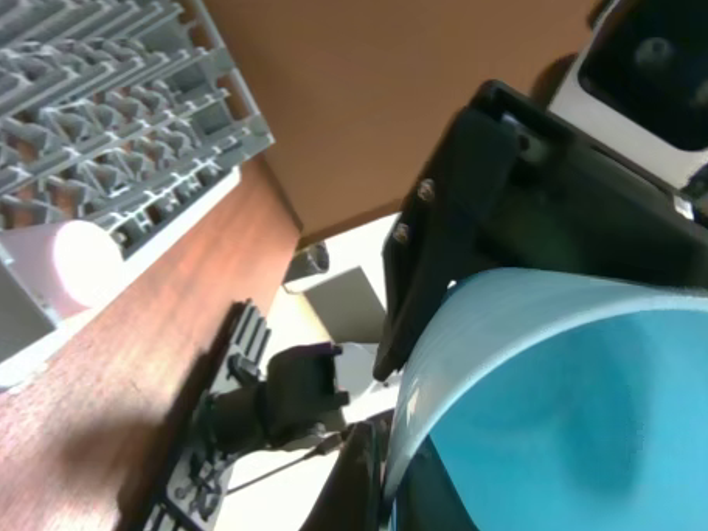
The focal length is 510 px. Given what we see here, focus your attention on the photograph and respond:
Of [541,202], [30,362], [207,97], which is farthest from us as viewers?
[207,97]

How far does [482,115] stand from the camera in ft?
0.474

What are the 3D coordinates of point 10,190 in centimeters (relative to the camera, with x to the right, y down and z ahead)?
(-27.1, -6.0, 41.7)

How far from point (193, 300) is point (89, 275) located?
274 mm

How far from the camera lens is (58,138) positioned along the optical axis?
0.474 meters

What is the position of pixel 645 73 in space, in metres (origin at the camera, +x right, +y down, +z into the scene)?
(0.081, -0.053, 0.133)

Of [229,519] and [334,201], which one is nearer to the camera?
[229,519]

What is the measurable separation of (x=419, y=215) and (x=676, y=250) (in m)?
0.076

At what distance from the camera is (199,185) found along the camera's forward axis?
26.19 inches

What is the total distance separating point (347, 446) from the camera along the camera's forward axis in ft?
0.274

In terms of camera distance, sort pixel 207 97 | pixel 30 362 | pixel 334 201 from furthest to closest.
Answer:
pixel 334 201
pixel 207 97
pixel 30 362

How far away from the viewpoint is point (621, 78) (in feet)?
0.458

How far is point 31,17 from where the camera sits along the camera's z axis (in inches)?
18.80

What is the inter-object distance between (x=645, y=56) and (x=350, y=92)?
2.543 feet

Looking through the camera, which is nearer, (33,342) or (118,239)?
(33,342)

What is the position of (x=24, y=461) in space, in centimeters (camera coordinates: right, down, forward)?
(-22.8, 13.6, 36.3)

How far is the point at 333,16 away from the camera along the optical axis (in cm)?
81.5

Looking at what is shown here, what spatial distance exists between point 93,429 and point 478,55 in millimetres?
744

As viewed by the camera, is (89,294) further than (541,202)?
Yes

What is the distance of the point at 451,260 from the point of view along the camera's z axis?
0.467 feet

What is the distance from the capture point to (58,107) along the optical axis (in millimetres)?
490

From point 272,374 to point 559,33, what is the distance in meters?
0.697

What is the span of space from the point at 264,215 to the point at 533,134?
741 mm
